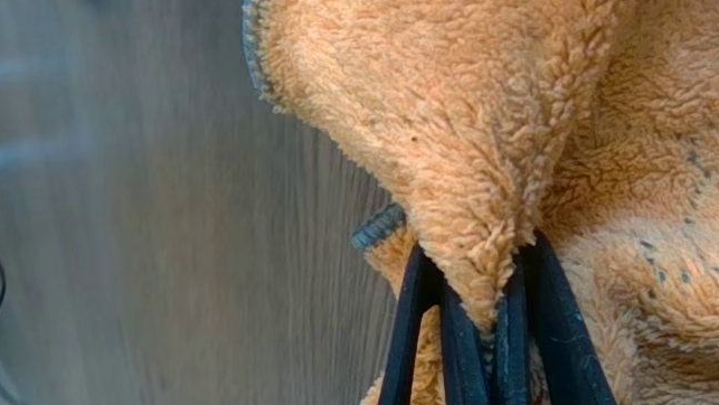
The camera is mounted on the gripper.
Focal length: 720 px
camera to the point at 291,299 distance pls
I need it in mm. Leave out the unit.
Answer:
342
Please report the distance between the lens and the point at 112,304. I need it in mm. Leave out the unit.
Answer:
614
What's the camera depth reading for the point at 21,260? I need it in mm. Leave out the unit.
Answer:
920
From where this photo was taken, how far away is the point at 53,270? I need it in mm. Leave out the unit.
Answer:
778
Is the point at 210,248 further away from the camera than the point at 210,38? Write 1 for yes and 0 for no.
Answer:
1
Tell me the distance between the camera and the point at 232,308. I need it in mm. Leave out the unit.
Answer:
403
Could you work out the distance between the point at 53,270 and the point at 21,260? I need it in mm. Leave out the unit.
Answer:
172
